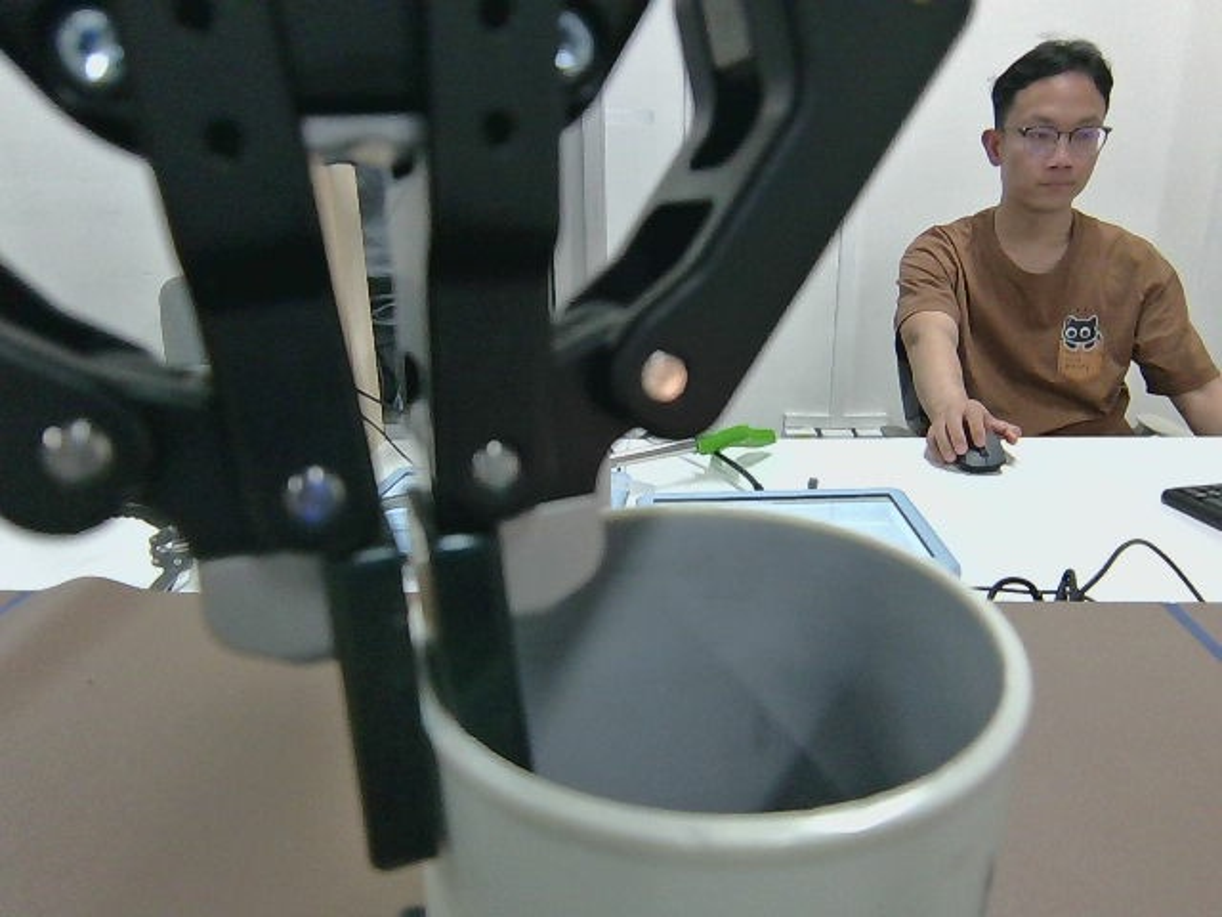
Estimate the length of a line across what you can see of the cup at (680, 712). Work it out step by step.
Actual size ~ 7.0 cm
Edge pixels: (424, 712), (1026, 712)
Size in the image = 1026 - 424 = 602 px
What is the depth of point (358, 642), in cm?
9.9
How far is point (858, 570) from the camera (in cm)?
14.7
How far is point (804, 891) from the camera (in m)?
0.09
